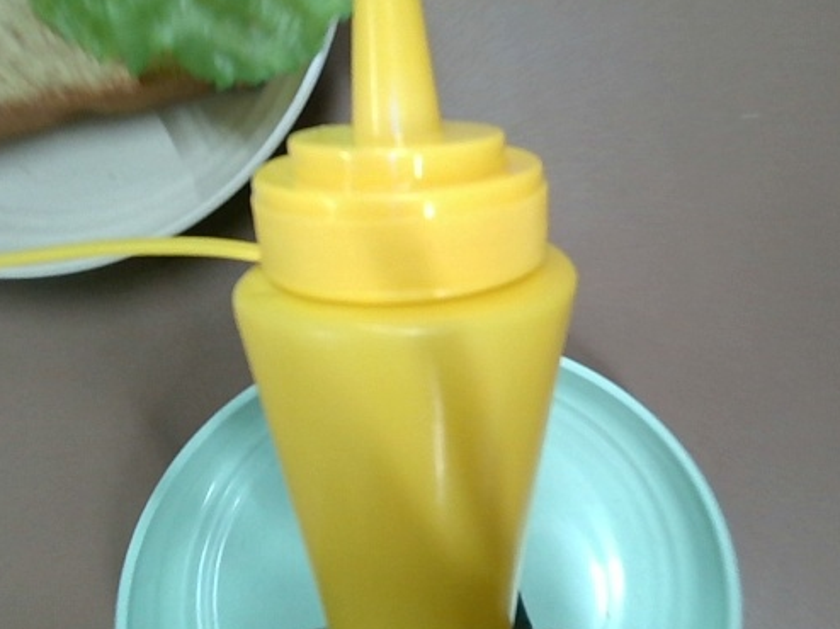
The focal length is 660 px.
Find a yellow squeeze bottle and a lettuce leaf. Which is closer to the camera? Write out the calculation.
Yellow squeeze bottle: at (403, 306), depth ≈ 6.8 cm
Lettuce leaf: at (233, 21), depth ≈ 17.6 cm
Depths: 6.8 < 17.6
Answer: yellow squeeze bottle
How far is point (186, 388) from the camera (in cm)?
21.9
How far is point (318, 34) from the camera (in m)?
0.183
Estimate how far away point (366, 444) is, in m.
0.071
